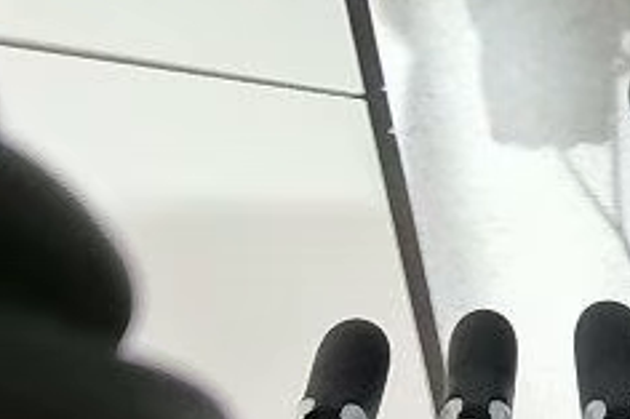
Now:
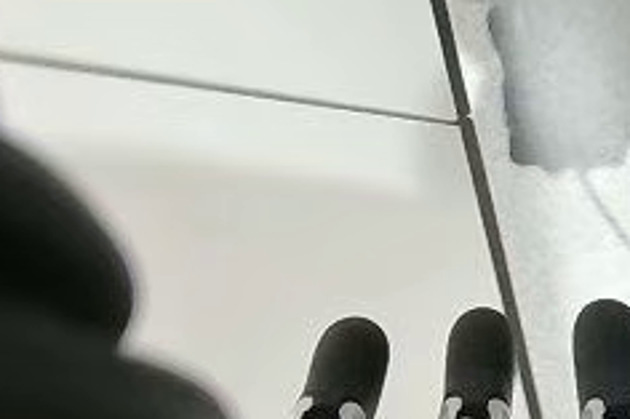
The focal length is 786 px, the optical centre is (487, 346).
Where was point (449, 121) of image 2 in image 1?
[355, 97]
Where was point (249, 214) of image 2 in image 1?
[107, 187]
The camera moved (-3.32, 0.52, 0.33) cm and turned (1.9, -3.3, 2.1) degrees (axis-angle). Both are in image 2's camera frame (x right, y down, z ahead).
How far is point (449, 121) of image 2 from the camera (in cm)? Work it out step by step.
In image 1: (355, 97)
Lens distortion: small
Without the rotation = (355, 97) rotated by (-1.9, 3.3, -2.1) degrees = (394, 131)
Parallax in x = 394 - 449 = -55 px
Pixels from centre = 394 - 487 = -93 px
Depth = (focal length * move right - pixels from centre * move ahead) / parallax = (786 * (-3.32) - (-93) * 0.33) / (-55) = (-2609.52 - (-30.69)) / (-55) = -2578.83 / (-55) = 46.9 cm
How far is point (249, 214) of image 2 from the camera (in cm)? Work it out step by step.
In image 1: (107, 187)
Lens distortion: small
Without the rotation = (107, 187) rotated by (-1.9, 3.3, -2.1) degrees = (159, 230)
Parallax in x = 159 - 249 = -90 px
Pixels from centre = 159 - 487 = -328 px
Depth = (focal length * move right - pixels from centre * move ahead) / parallax = (786 * (-3.32) - (-328) * 0.33) / (-90) = (-2609.52 - (-108.24)) / (-90) = -2501.28 / (-90) = 27.8 cm
